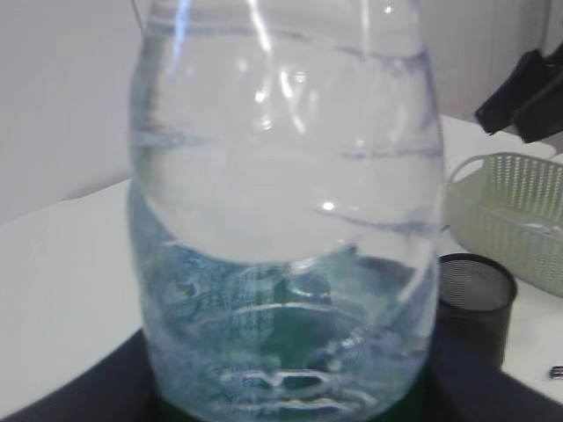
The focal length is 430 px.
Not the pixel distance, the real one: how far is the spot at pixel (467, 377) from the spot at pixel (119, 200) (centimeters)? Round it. 89 centimeters
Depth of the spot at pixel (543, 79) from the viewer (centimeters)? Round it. 35 centimeters
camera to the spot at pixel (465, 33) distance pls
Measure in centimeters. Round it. 139 centimeters
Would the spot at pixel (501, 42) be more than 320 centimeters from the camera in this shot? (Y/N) N
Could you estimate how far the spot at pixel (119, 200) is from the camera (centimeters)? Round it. 89 centimeters
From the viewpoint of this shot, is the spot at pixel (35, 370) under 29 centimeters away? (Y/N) N
